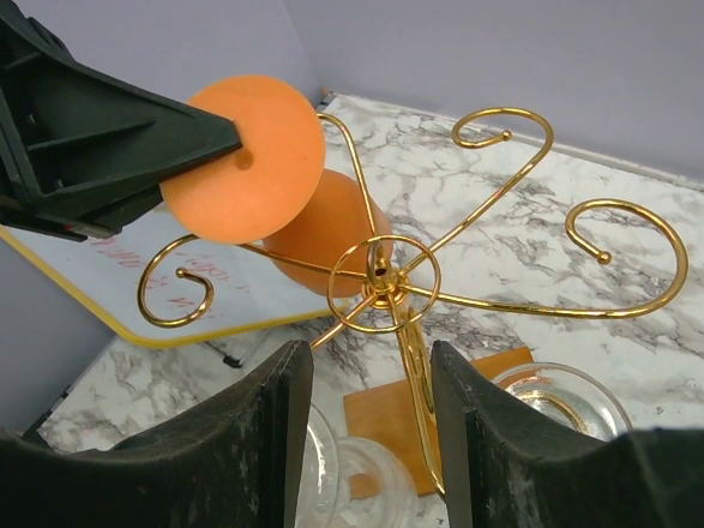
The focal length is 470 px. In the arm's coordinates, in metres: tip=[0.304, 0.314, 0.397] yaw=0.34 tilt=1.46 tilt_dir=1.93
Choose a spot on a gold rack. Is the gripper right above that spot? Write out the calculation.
Gold rack: pixel (387, 288)
Spot straight below the gripper: (469, 520)
Gap right in the picture ≈ -0.006 m
Gap up in the picture ≈ 0.061 m
Picture right, in the arm's axes = (cos(yaw), sin(yaw)) = (cos(0.34), sin(0.34)) = (0.943, 0.333)
Picture up, in the arm's axes = (-sin(yaw), cos(yaw)) = (-0.333, 0.943)
Move = gap right * picture right + gap up * picture up = -0.006 * (0.943, 0.333) + 0.061 * (-0.333, 0.943) = (-0.026, 0.056) m
Goal = tip + move = (0.304, 0.314) + (-0.026, 0.056) = (0.278, 0.370) m
Distance to move = sqrt((-0.026)^2 + 0.056^2) = 0.062 m
Lined up (within 0.02 m)? 0.062 >= 0.02, so no
